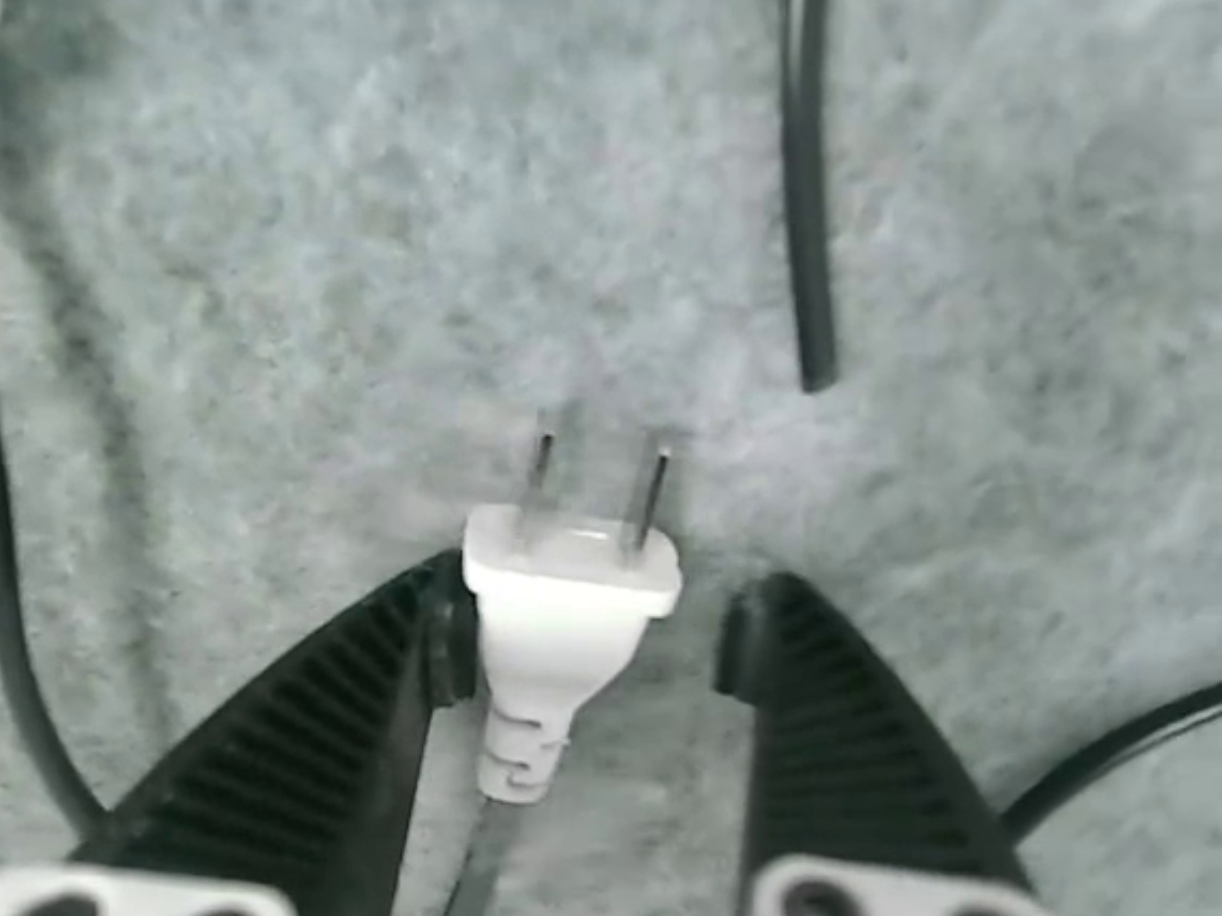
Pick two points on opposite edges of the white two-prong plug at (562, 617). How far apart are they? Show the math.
True size ≈ 2.3 cm
Edges: (480, 623), (670, 610)
Size in the image = √((670 − 480)² + (623 − 610)²) = 190 px
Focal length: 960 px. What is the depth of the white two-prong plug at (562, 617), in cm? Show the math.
Depth = focal length × true size ÷ size in the image = 960 × 2.3 ÷ 190 = 11.6 cm
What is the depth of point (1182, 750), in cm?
13.4
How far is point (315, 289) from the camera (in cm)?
10.5
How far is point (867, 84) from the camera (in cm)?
9.6
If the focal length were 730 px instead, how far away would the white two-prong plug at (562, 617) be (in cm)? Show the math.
Depth = focal length × true size ÷ size in the image = 730 × 2.3 ÷ 190 = 8.8 cm
